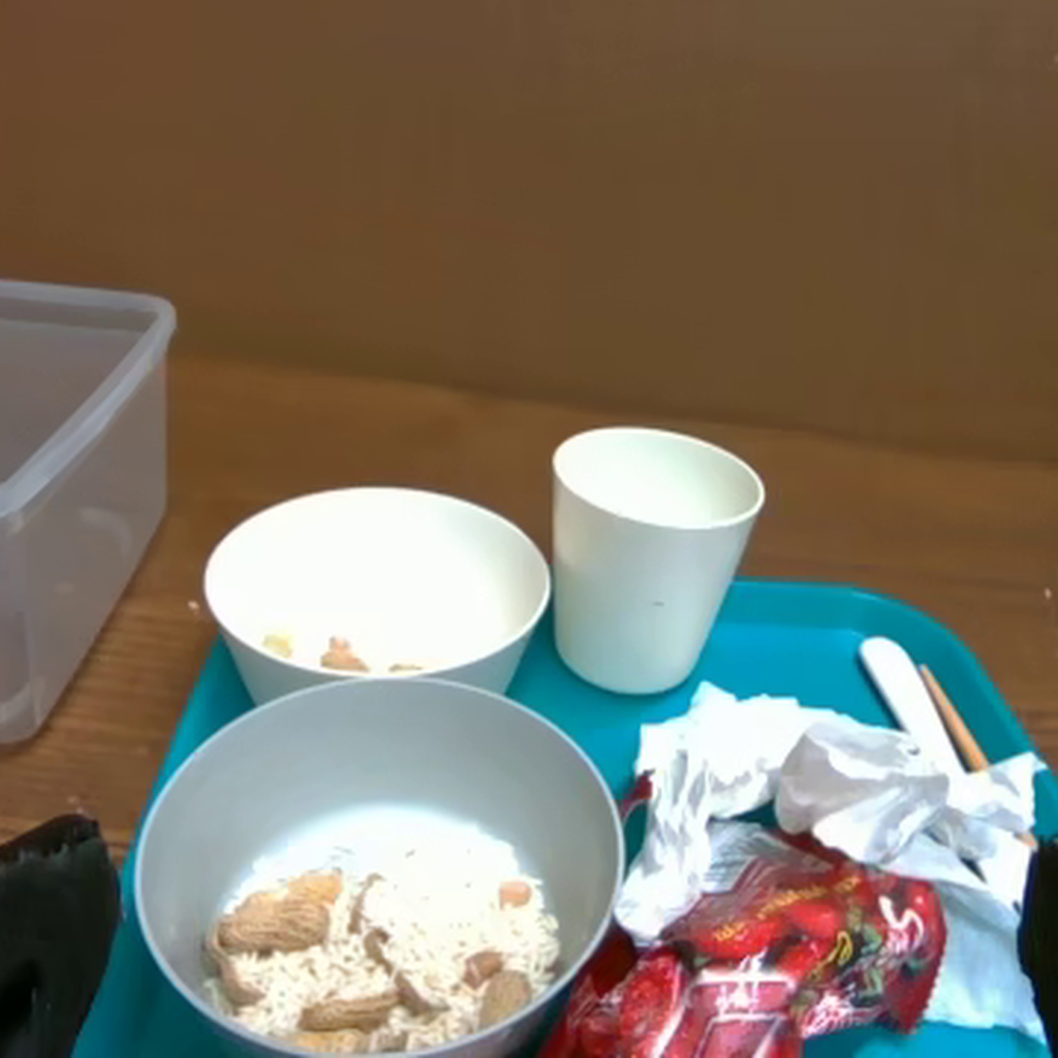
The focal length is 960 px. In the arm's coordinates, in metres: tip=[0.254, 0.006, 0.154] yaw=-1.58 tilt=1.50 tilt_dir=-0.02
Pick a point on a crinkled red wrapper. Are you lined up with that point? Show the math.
Crinkled red wrapper: pixel (800, 953)
Spot straight below the gripper: below the picture
Error right in the picture ≈ 0.067 m
Error up in the picture ≈ 0.071 m
Picture right, in the arm's axes = (cos(yaw), sin(yaw)) = (cos(-1.58), sin(-1.58)) = (-0.009, -1.000)
Picture up, in the arm's axes = (-sin(yaw), cos(yaw)) = (1.000, -0.009)
Move = error right · picture right + error up · picture up = 0.067 · (-0.009, -1.000) + 0.071 · (1.000, -0.009) = (0.070, -0.068) m
Goal = tip + move = (0.254, 0.006) + (0.070, -0.068) = (0.324, -0.062) m
Length of the move = √(0.070² + (-0.068)²) = 0.098 m
Lined up (within 0.02 m)? 0.098 ≥ 0.02, so no
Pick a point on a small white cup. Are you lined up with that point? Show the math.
Small white cup: pixel (659, 495)
Spot straight below the gripper: below the picture
Error right in the picture ≈ 0.050 m
Error up in the picture ≈ 0.270 m
Picture right, in the arm's axes = (cos(yaw), sin(yaw)) = (cos(-1.58), sin(-1.58)) = (-0.009, -1.000)
Picture up, in the arm's axes = (-sin(yaw), cos(yaw)) = (1.000, -0.009)
Move = error right · picture right + error up · picture up = 0.050 · (-0.009, -1.000) + 0.270 · (1.000, -0.009) = (0.270, -0.052) m
Goal = tip + move = (0.254, 0.006) + (0.270, -0.052) = (0.524, -0.046) m
Length of the move = √(0.270² + (-0.052)²) = 0.275 m
Lined up (within 0.02 m)? 0.275 ≥ 0.02, so no
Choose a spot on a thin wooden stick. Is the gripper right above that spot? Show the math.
Thin wooden stick: pixel (944, 706)
Spot straight below the gripper: below the picture
Error right in the picture ≈ 0.173 m
Error up in the picture ≈ 0.228 m
Picture right, in the arm's axes = (cos(yaw), sin(yaw)) = (cos(-1.58), sin(-1.58)) = (-0.009, -1.000)
Picture up, in the arm's axes = (-sin(yaw), cos(yaw)) = (1.000, -0.009)
Move = error right · picture right + error up · picture up = 0.173 · (-0.009, -1.000) + 0.228 · (1.000, -0.009) = (0.226, -0.175) m
Goal = tip + move = (0.254, 0.006) + (0.226, -0.175) = (0.480, -0.169) m
Length of the move = √(0.226² + (-0.175)²) = 0.286 m
Lined up (within 0.02 m)? 0.286 ≥ 0.02, so no
